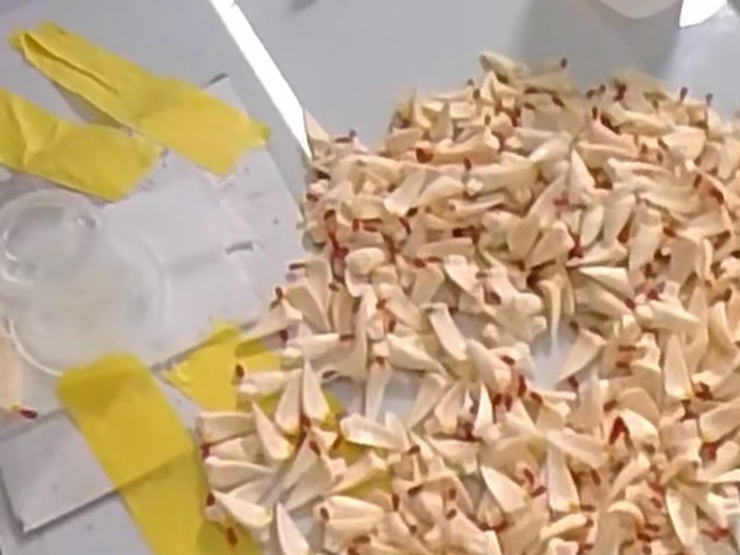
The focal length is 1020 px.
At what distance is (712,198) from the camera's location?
258 mm

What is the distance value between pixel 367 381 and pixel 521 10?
0.429 feet

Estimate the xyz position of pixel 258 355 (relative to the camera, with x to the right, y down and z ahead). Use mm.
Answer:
(-27, 19, 259)

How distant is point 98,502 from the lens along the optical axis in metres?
0.25

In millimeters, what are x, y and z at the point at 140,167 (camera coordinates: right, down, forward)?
(-62, -30, 281)

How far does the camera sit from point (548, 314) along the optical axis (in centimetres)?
25.9

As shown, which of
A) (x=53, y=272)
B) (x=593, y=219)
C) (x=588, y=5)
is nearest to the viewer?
(x=53, y=272)

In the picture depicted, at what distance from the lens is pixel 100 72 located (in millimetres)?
300

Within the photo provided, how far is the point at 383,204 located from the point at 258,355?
0.05 meters

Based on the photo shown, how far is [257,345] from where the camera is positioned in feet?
0.85

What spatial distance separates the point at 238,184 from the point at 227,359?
0.164 feet

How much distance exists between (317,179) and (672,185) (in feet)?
0.31

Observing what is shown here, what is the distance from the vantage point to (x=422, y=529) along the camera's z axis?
0.23m

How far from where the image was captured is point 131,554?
0.25 meters

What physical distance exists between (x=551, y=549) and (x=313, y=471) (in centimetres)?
5.7

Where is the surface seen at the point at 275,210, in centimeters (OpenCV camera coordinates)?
(-2.5, -1.8, 27.7)

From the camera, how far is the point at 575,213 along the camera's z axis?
258 mm

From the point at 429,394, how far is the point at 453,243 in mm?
39

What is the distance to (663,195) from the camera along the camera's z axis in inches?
10.17

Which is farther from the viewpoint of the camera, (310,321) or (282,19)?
(282,19)

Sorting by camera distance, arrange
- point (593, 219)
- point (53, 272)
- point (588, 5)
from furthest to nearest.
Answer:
1. point (588, 5)
2. point (593, 219)
3. point (53, 272)

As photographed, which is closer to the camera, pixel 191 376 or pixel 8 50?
pixel 191 376

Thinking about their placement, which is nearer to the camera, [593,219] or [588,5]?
[593,219]
